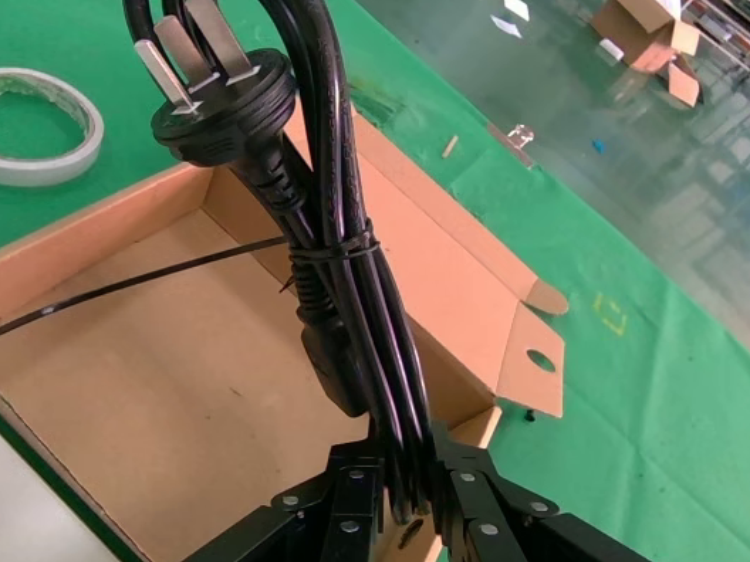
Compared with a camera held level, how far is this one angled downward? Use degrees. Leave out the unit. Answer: 44
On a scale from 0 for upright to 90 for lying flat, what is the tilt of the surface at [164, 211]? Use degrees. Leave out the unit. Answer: 3
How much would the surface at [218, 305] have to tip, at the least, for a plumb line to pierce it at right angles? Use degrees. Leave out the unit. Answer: 1
